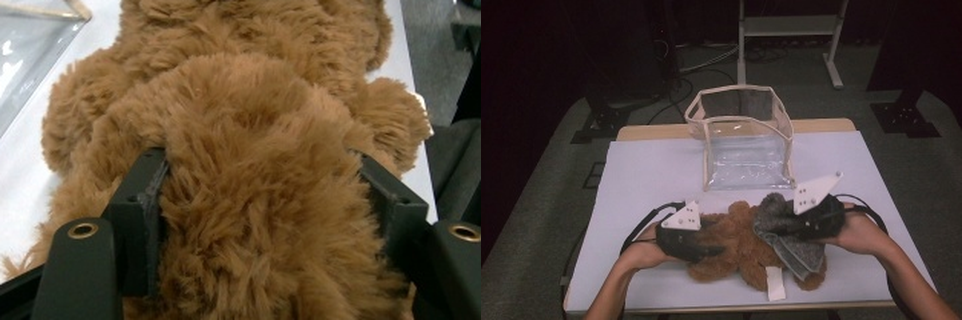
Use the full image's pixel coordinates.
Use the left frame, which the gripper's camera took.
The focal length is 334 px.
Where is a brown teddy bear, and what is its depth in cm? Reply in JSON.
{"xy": [258, 155], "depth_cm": 8.6}
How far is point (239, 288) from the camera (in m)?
0.073
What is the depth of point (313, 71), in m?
0.149
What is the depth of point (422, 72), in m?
1.175
